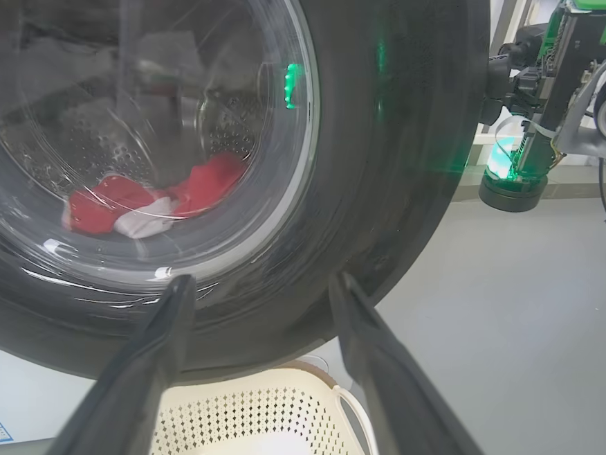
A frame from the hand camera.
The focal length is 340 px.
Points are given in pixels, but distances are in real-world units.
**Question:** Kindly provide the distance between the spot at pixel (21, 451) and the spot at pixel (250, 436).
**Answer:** 34.3 cm

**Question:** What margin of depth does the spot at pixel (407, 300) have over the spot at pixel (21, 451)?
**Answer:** 39.6 cm

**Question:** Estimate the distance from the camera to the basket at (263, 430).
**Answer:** 50.4 cm

